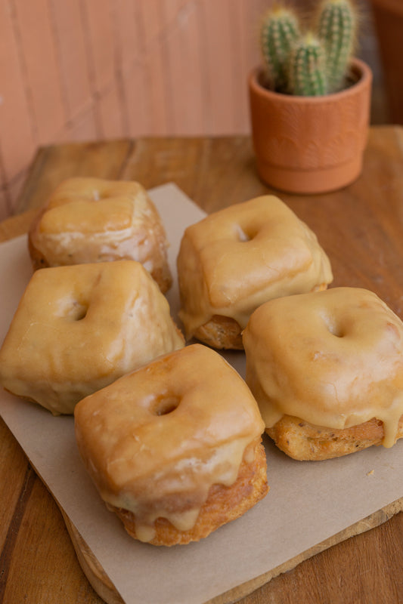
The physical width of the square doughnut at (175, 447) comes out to 0.090 m.
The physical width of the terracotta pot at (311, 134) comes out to 0.089 m.
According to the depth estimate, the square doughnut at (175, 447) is 0.479 m from the camera.
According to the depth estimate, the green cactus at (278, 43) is 0.716 m from the camera.
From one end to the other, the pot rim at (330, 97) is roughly 0.085 m.
